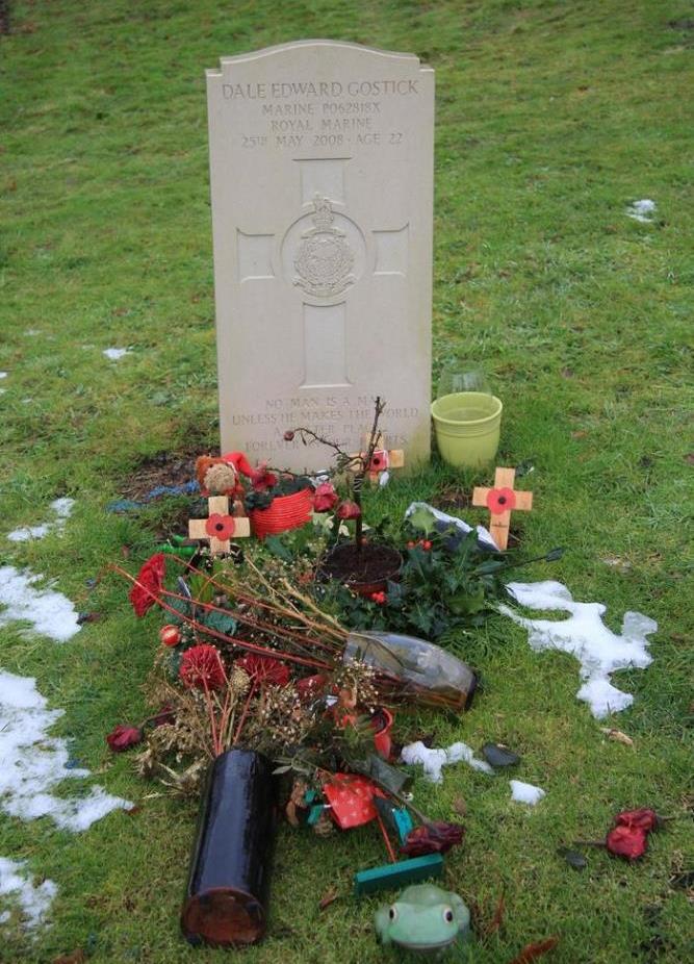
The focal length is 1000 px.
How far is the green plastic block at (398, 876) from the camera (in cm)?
260.7
